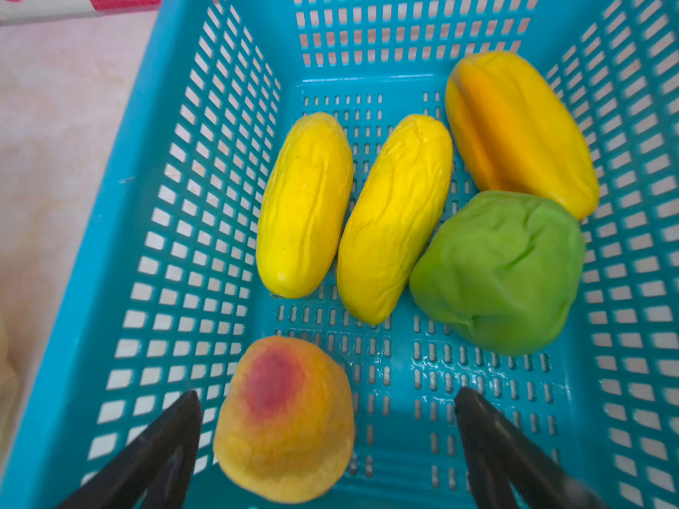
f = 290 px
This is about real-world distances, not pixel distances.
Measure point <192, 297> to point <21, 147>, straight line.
297 millimeters
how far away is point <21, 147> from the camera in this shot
266 millimeters
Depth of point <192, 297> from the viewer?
145 millimeters
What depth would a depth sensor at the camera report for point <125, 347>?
112 millimeters
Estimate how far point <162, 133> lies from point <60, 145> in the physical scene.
236 millimeters
